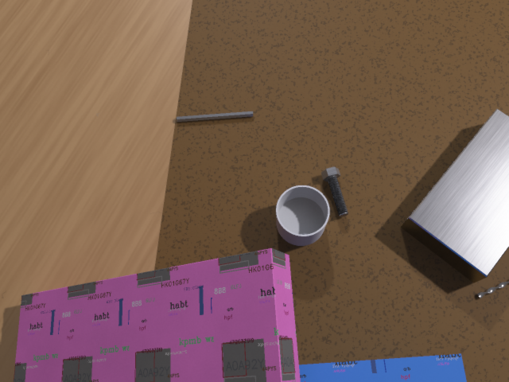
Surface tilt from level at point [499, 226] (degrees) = 0
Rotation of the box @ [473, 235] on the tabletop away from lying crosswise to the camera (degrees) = 49
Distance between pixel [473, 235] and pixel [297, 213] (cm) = 12.6
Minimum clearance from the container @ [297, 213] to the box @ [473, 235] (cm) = 5.7
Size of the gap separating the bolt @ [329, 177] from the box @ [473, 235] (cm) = 4.1
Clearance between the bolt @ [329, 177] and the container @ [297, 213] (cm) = 0.9
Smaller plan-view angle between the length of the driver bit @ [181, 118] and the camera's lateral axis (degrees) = 4
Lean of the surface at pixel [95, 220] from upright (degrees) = 90
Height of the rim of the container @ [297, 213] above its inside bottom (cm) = 2.2
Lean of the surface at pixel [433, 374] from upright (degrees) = 90
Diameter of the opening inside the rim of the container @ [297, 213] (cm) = 3.6
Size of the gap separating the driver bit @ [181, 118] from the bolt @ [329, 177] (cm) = 7.6
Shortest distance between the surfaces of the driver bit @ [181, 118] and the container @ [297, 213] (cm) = 8.0
